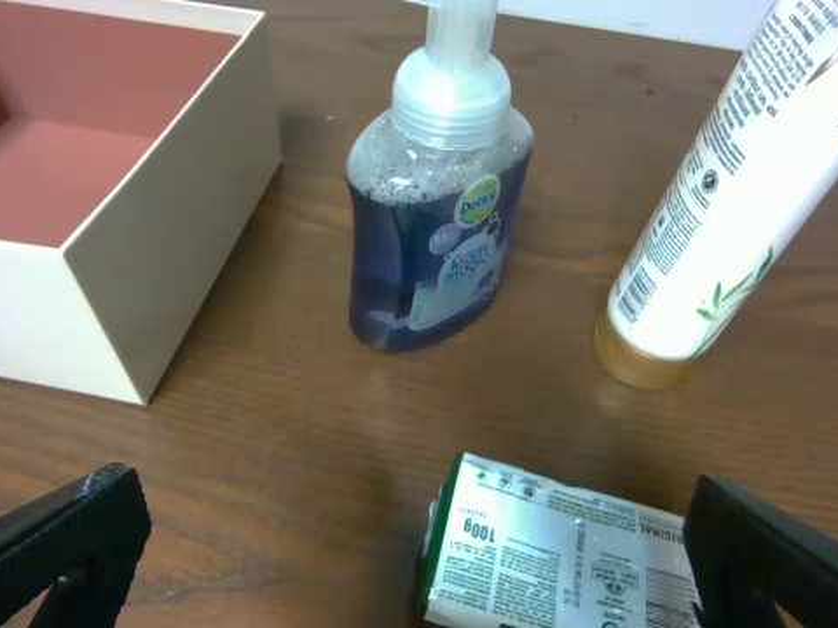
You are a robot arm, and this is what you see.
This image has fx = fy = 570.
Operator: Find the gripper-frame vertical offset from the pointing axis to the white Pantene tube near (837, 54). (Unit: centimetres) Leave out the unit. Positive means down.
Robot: -7.1
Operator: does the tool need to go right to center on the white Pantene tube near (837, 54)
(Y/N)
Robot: Y
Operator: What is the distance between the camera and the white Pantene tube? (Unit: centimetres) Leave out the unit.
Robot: 14.8
